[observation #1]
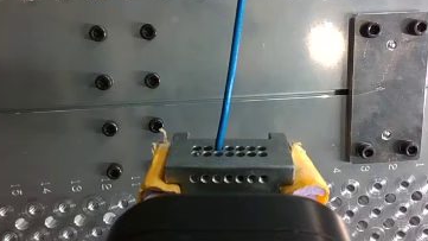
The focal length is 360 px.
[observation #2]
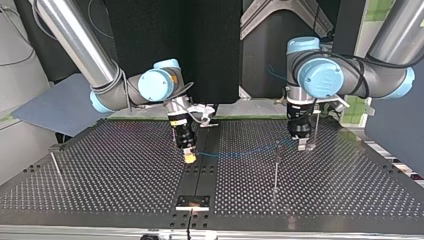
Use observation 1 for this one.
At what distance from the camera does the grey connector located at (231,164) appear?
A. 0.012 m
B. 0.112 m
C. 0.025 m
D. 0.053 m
B

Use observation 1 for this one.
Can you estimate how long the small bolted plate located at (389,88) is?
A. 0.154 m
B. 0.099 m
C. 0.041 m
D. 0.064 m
B

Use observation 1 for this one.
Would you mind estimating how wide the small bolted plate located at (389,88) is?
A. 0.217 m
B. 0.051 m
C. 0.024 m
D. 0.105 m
B

